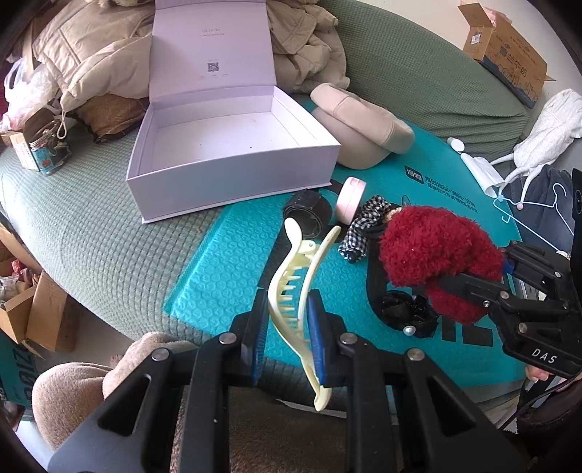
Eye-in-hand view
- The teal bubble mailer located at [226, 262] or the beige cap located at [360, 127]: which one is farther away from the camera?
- the beige cap
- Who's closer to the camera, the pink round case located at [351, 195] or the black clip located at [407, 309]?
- the black clip
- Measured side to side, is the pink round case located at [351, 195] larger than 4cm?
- nope
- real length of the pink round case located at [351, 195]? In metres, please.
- 0.053m
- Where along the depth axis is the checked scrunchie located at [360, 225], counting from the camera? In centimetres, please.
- 24.0cm
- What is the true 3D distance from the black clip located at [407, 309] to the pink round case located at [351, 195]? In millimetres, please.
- 136mm
